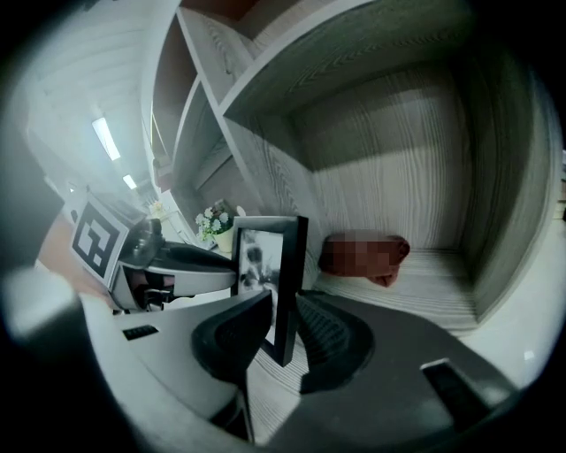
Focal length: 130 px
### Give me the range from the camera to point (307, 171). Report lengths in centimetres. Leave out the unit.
21.7

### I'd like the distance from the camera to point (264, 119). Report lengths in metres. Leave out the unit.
0.149

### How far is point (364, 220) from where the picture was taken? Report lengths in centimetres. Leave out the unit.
21.6

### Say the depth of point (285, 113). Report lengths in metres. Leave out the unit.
0.172

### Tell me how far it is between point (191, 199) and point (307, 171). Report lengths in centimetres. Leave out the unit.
63.9

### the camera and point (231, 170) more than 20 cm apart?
yep

